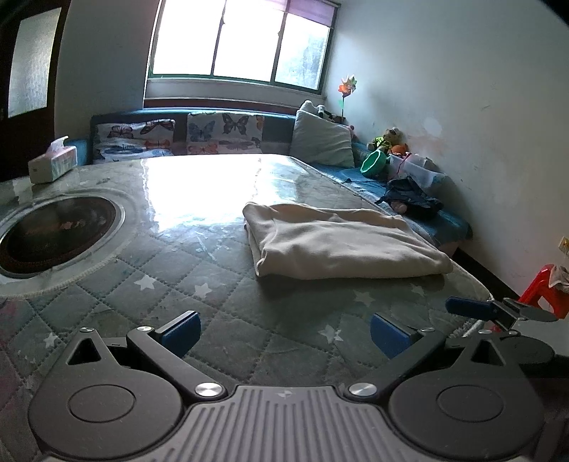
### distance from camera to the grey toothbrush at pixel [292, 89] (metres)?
no grey toothbrush in this image

